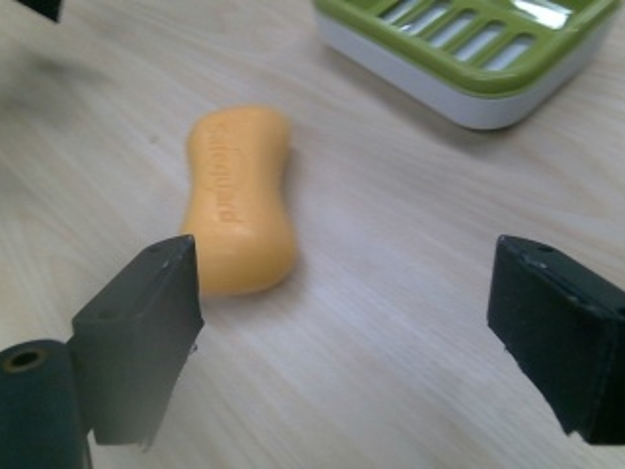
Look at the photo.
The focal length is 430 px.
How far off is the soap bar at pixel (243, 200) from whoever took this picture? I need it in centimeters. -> 16.6 centimeters
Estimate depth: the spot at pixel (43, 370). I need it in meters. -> 0.060 meters
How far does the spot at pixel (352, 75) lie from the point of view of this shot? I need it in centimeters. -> 23.3 centimeters
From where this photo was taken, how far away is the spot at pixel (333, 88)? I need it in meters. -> 0.231 meters
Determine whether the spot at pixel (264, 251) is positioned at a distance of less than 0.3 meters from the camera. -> yep
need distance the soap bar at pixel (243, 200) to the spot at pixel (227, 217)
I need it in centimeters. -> 1.0 centimeters
